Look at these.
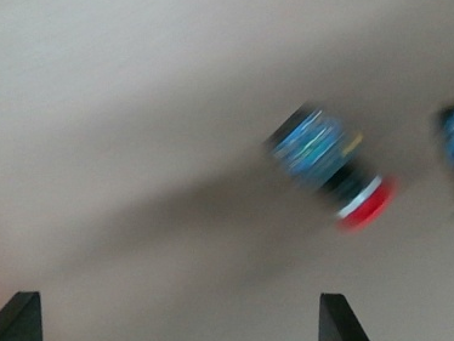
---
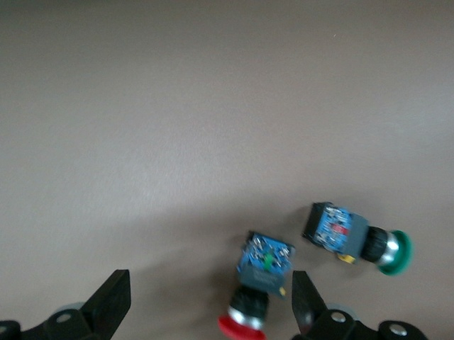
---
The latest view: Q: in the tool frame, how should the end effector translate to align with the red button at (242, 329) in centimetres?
right by 2 cm, down by 6 cm
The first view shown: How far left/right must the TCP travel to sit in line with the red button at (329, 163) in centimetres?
right by 8 cm
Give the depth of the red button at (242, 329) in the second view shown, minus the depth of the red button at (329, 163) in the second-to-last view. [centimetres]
-8 cm
